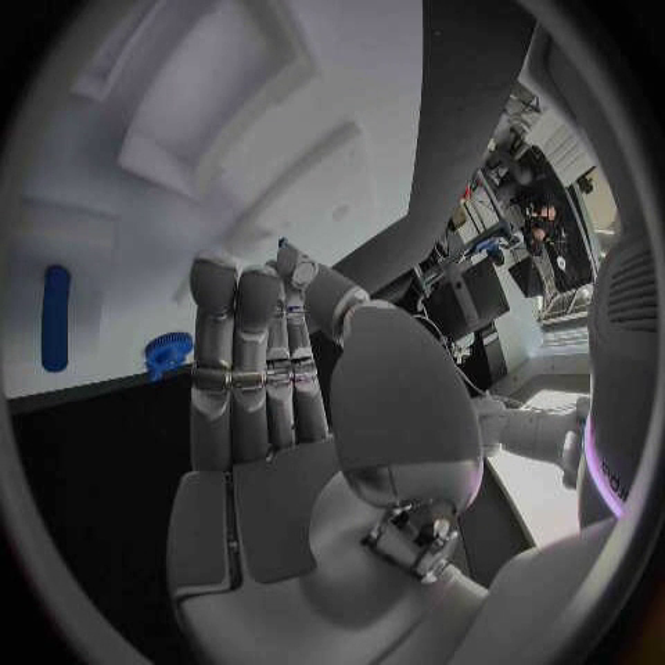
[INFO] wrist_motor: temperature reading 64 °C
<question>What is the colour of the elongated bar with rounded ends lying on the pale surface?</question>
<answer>Blue</answer>
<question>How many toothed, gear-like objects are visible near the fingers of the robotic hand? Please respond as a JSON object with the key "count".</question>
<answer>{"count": 1}</answer>
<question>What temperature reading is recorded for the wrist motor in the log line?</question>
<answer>64 °C</answer>
<question>From this vantage point, how far off is the surface at (x=255, y=205)? In centimetres, please. Just the number.</question>
<answer>10.4</answer>
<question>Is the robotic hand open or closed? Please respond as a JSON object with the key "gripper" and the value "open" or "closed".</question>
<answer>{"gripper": "open"}</answer>
<question>Depth estimate for the small blue gear located at (x=169, y=353), please. In centimetres, please. Just the number.</question>
<answer>16.6</answer>
